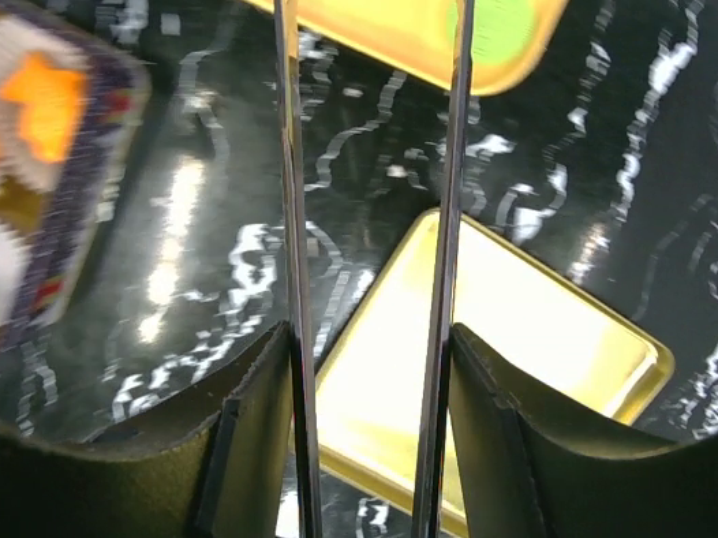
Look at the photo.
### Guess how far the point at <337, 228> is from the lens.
0.308 meters.

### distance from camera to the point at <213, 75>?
0.290 meters.

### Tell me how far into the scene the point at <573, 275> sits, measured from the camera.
0.309 meters.

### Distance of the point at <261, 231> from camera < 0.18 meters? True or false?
False.

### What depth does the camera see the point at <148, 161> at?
0.303 meters.

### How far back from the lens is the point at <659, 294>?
0.310 meters.

